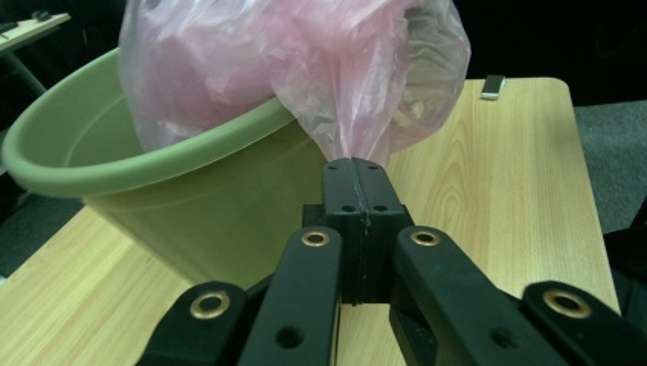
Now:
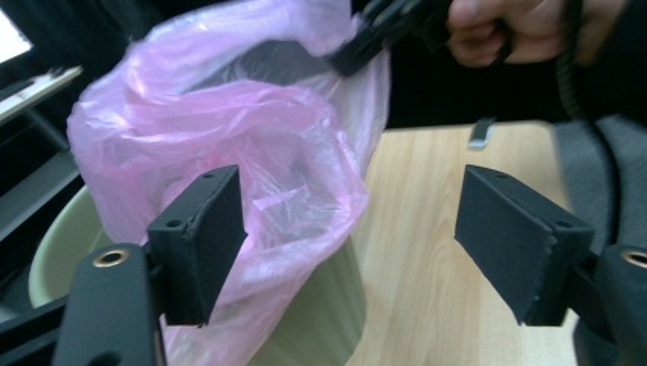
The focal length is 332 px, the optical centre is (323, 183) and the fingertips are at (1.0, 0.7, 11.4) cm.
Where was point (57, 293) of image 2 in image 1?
[42, 161]
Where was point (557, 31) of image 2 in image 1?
out of view
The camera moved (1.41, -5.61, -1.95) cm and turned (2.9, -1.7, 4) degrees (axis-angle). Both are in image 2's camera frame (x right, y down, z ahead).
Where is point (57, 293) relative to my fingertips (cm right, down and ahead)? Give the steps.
Same point in image 1: (42, 161)
Lens distortion: small
Without the rotation = (42, 161) rotated by (-2.9, 1.7, -4) degrees = (58, 197)
Shift in y = 197 - 293 = -96 px
Pixels from centre = 197 - 183 = 14 px
Depth = (focal length * move down - pixels from centre * move ahead) / shift = (332 * (-5.61) - 14 * (-1.95)) / (-96) = (-1862.52 - (-27.3)) / (-96) = -1835.22 / (-96) = 19.1 cm
Right of the camera ~ -15.5 cm
Down from the camera ~ 6.4 cm
Offset = (right, down, depth) - fingertips = (-15.5, 6.4, 19.1) - (1.0, 0.7, 11.4) = (-16.5, 5.7, 7.7) cm
Between the fingers? no
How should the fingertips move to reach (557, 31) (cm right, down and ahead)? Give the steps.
Same point in image 1: out of view, so can't triangulate
Estimated depth ~ 23.5 cm
Right of the camera ~ 16.8 cm
Down from the camera ~ -10.9 cm
Offset = (right, down, depth) - fingertips = (16.8, -10.9, 23.5) - (1.0, 0.7, 11.4) = (15.8, -11.6, 12.1) cm
Between the fingers? no
